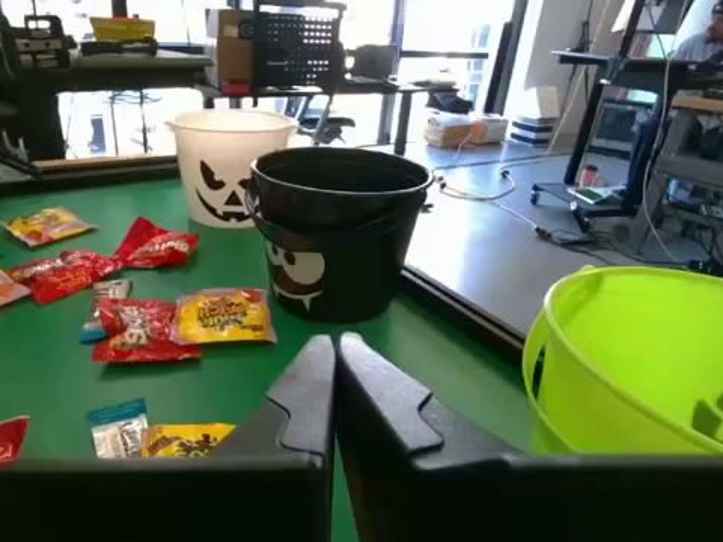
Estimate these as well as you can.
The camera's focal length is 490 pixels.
Query: Does reaching the red squarish packet @ (154, 247) mean moving the hand left or right?
Result: left
Query: Does reaching the green bucket @ (646, 345) mean moving the hand left or right?
Result: right
Query: How far in front of the end effector tip, along its axis, is the black bucket @ (318, 173)?
Result: ~0.369 m
Query: Is the gripper's aim off the black bucket @ (318, 173) by no more than 0.011 m? True or false?
Result: false
